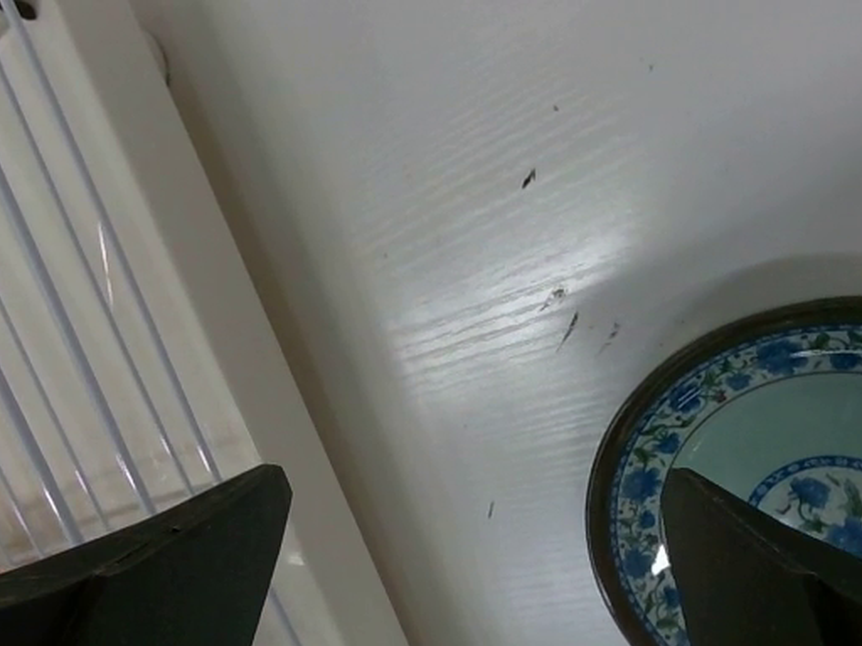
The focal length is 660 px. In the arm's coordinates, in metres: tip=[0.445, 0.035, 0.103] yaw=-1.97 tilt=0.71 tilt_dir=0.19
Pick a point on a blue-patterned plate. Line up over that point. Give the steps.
Blue-patterned plate: pixel (859, 416)
Spot straight below the gripper: (591, 389)
Offset right in the picture ≈ 0.079 m
Offset up in the picture ≈ 0.002 m
Picture right, in the arm's axes = (cos(yaw), sin(yaw)) = (cos(-1.97), sin(-1.97)) = (-0.389, -0.921)
Picture up, in the arm's axes = (-sin(yaw), cos(yaw)) = (0.921, -0.389)
Move = offset right * picture right + offset up * picture up = 0.079 * (-0.389, -0.921) + 0.002 * (0.921, -0.389) = (-0.029, -0.074) m
Target = tip + move = (0.445, 0.035) + (-0.029, -0.074) = (0.416, -0.039) m
Length of the move = sqrt((-0.029)^2 + (-0.074)^2) = 0.079 m
Already lined up (within 0.02 m)? 0.079 >= 0.02, so no
